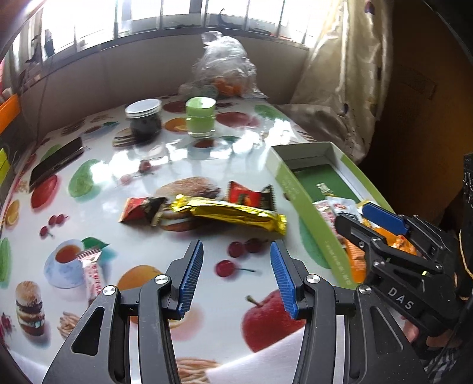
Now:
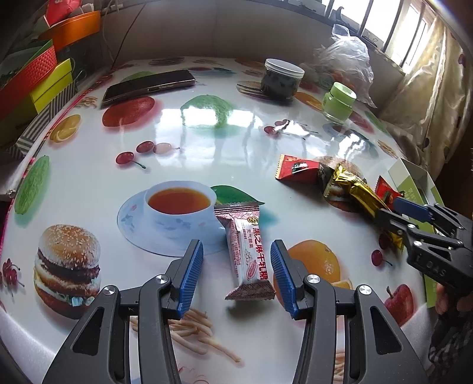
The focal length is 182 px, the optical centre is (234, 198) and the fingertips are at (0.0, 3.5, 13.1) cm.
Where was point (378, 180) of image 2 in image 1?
[230, 186]
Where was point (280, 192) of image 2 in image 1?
[121, 232]
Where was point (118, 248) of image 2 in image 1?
[47, 288]
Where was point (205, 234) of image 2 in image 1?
[78, 272]
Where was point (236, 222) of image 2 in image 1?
[83, 262]
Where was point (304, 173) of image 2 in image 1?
[135, 212]
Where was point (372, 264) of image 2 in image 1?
[217, 276]
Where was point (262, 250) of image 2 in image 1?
[97, 278]
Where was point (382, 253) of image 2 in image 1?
[235, 262]
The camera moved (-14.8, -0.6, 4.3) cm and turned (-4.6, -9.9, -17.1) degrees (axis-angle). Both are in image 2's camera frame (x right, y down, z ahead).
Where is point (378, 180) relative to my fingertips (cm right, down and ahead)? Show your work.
Match in image 1: (230, 186)
Lens distortion: too large to triangulate
Depth ≈ 18.3 cm
Right of the camera ≈ 18.9 cm
Down from the camera ≈ -2.3 cm
Offset = (right, down, depth) − fingertips = (18.9, -2.3, 18.3) − (0.0, 3.5, 13.1) = (18.9, -5.8, 5.2) cm
Would closing now pinch that exact spot? no
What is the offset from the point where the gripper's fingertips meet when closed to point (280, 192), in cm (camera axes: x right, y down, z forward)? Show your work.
Match in image 1: (121, 232)
Lens distortion: too large to triangulate
Depth ≈ 16.4 cm
Right of the camera = (x − centre x) × depth / focal length = (280 − 234) × 16.4 / 182 = 4.1 cm
Down from the camera = (y − centre y) × depth / focal length = (192 − 198) × 16.4 / 182 = -0.5 cm
Offset = (right, down, depth) − fingertips = (4.1, -0.5, 16.4) − (0.0, 3.5, 13.1) = (4.1, -4.0, 3.3) cm
Would closing now pinch that exact spot? no
